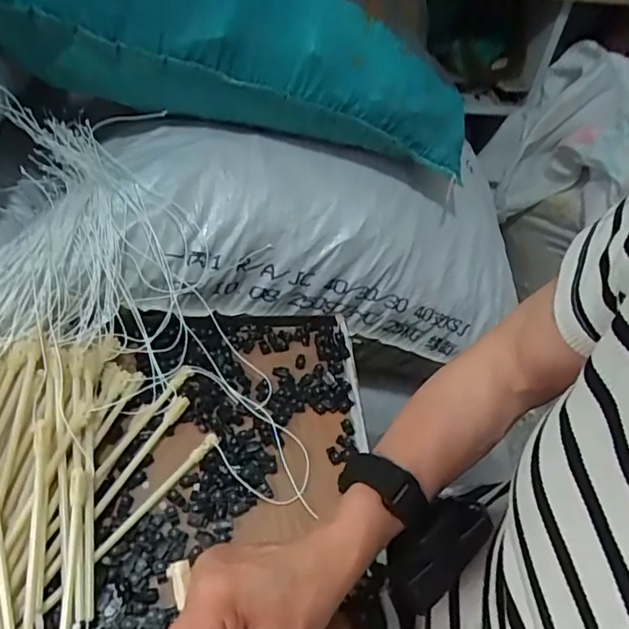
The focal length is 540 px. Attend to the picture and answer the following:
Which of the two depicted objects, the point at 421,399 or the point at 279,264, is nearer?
the point at 421,399

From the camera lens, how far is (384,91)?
56.4 cm

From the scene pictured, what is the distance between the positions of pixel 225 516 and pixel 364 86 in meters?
0.43

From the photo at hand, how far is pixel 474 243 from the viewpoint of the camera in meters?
0.72

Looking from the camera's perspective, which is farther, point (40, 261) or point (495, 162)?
point (495, 162)

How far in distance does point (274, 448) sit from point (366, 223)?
280 mm

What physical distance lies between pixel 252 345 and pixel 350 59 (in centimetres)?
30.5

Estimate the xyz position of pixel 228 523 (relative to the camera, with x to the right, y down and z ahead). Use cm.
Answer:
(-6.5, 15.7, 40.4)

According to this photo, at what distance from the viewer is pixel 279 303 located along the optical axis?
1.979 feet

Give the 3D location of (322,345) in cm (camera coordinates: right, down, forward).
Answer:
(0.8, 3.0, 52.4)

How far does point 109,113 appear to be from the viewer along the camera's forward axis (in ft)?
1.88

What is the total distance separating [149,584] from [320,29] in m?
0.50

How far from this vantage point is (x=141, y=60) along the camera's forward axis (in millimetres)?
521

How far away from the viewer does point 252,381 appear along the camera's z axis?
0.49 meters

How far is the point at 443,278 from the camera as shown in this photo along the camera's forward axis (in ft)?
2.22

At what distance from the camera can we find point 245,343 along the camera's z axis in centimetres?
52.1

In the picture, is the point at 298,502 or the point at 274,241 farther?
the point at 274,241

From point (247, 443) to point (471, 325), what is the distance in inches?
15.38

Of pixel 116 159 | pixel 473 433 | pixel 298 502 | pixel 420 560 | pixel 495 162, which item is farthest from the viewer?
pixel 495 162

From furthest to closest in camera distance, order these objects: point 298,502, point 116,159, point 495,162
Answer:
point 495,162
point 116,159
point 298,502

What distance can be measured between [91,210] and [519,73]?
4.215 ft

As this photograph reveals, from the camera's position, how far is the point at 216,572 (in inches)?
11.01

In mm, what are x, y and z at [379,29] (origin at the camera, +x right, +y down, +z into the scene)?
(67, -293, 551)
